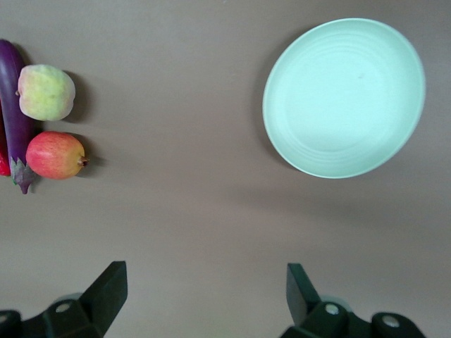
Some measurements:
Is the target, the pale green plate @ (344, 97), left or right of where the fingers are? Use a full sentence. The pale green plate @ (344, 97) is positioned to the gripper's right.
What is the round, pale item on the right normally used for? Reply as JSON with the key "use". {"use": "holding or serving food"}
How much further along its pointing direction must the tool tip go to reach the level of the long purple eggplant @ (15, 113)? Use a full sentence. The along-axis distance from the fingertips to the long purple eggplant @ (15, 113) works out to 10.6 in.
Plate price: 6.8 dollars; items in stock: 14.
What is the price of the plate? The plate costs 6.8 dollars.
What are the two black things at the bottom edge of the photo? They look like the fingers of a robot gripper.
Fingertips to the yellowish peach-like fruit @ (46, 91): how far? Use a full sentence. The yellowish peach-like fruit @ (46, 91) sits 14.2 in from the gripper's fingertips.
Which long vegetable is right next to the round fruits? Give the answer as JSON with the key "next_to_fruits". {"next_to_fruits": "eggplant"}
